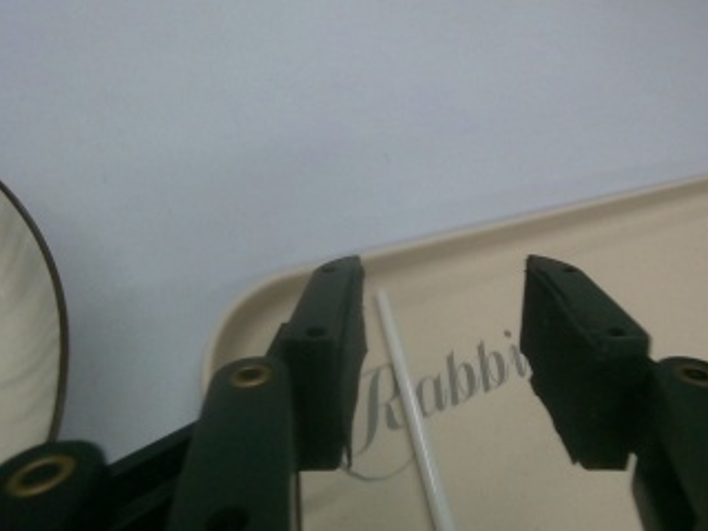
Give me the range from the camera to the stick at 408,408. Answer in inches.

5.9 inches.

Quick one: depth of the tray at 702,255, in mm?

226 millimetres.

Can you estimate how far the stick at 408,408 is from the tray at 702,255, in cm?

18.3 centimetres.

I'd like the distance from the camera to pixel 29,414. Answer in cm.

11.2 centimetres.

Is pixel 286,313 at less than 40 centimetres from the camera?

Yes.

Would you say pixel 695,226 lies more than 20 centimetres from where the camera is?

Yes.

